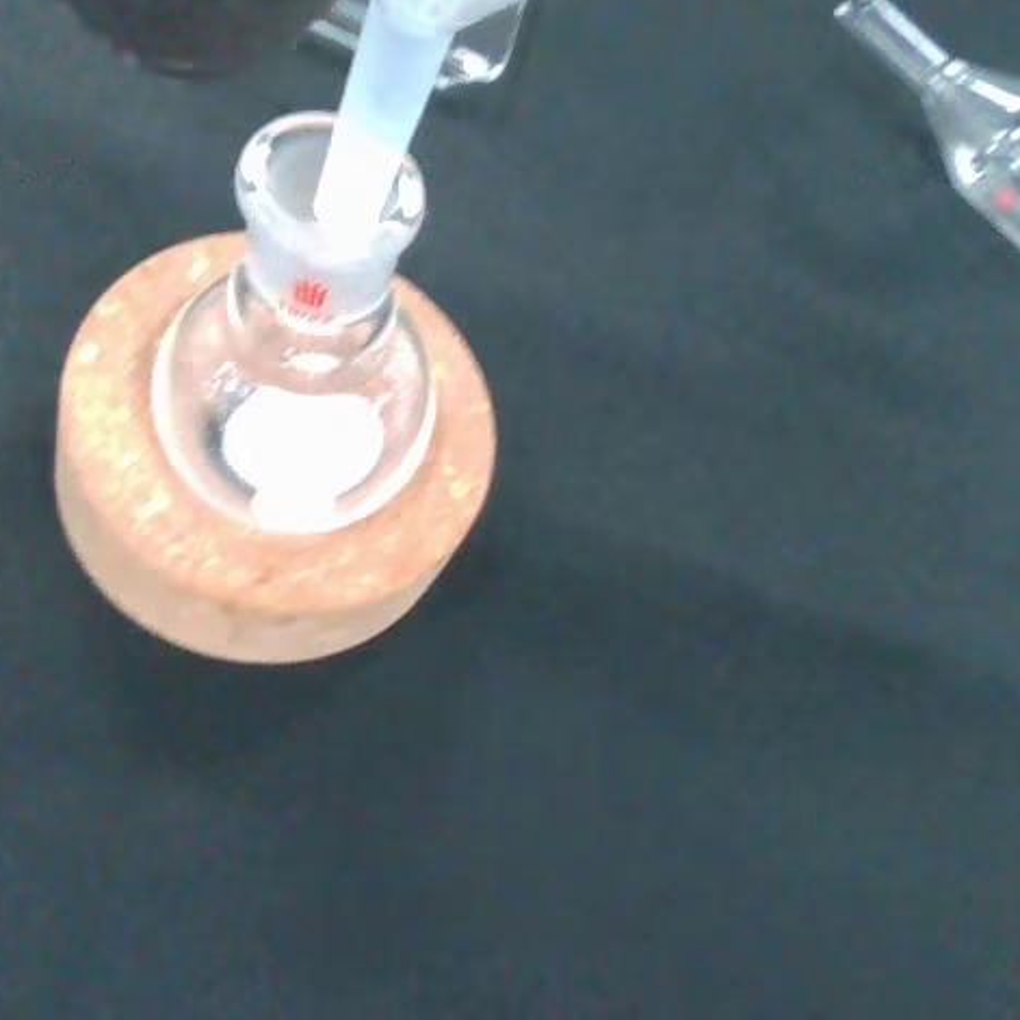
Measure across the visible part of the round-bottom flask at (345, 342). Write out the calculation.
Actual size: about 4.1 cm
Edges: (211, 285), (430, 379)
Apparent size = sqrt((430 - 211)^2 + (379 - 285)^2) = 238 px
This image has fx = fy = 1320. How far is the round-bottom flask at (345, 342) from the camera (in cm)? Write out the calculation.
Distance from the camera = focal length * actual size / apparent size = 1320 * 4.1 / 238 = 22.7 cm
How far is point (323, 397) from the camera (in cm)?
22.6
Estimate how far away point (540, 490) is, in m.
0.293
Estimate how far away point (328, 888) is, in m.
0.241
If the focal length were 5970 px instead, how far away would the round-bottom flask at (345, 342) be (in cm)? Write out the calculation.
Distance from the camera = focal length * actual size / apparent size = 5970 * 4.1 / 238 = 102.8 cm
